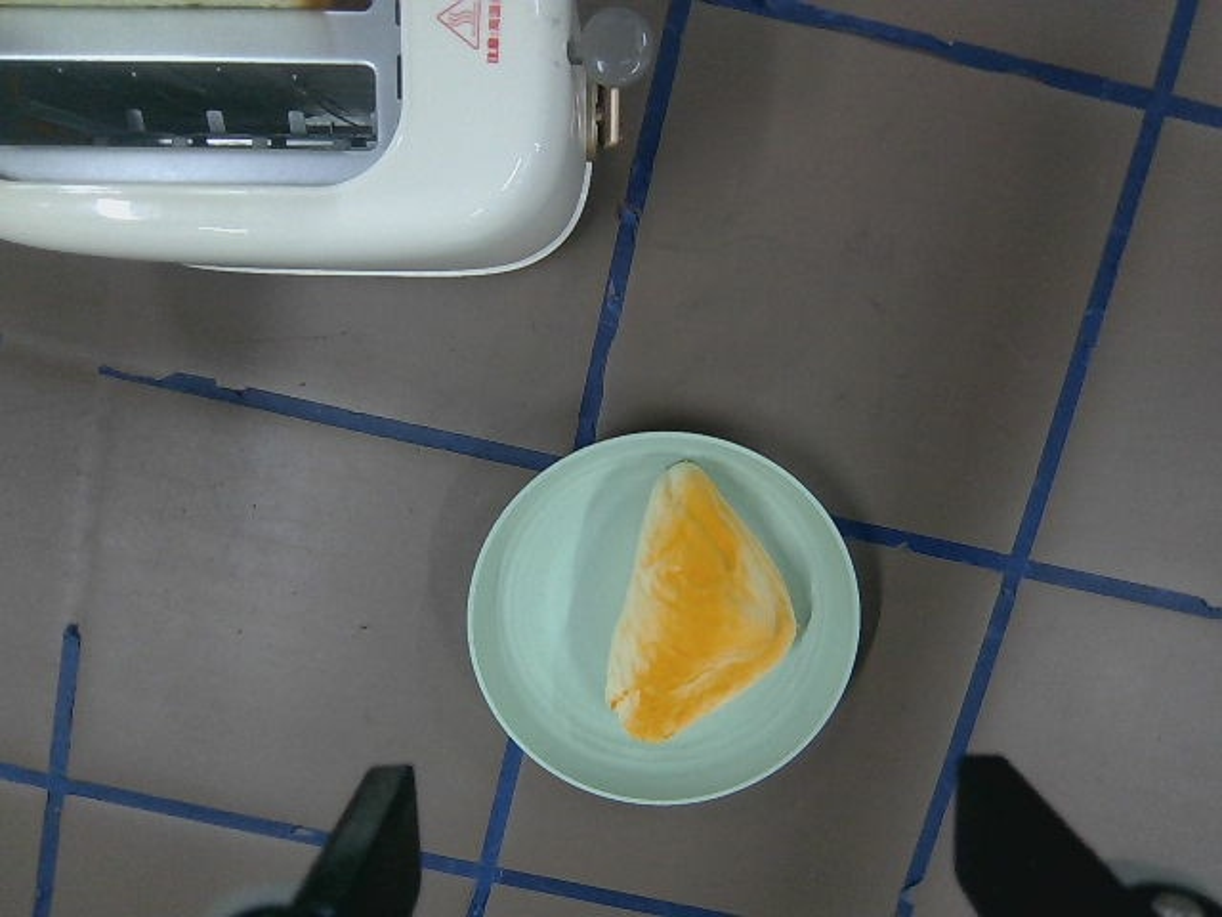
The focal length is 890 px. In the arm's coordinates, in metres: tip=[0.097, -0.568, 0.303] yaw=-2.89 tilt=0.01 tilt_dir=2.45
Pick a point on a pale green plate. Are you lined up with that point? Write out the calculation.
Pale green plate: pixel (554, 631)
Spot straight below the gripper: (639, 514)
Gap right in the picture ≈ -0.045 m
Gap up in the picture ≈ -0.063 m
Picture right, in the arm's axes = (cos(yaw), sin(yaw)) = (cos(-2.89), sin(-2.89)) = (-0.969, -0.249)
Picture up, in the arm's axes = (-sin(yaw), cos(yaw)) = (0.249, -0.969)
Move = gap right · picture right + gap up · picture up = -0.045 · (-0.969, -0.249) + (-0.063) · (0.249, -0.969) = (0.028, 0.072) m
Goal = tip + move = (0.097, -0.568) + (0.028, 0.072) = (0.125, -0.496) m
Distance to move = √(0.028² + 0.072²) = 0.077 m
Lined up (within 0.02 m)? 0.077 ≥ 0.02, so no
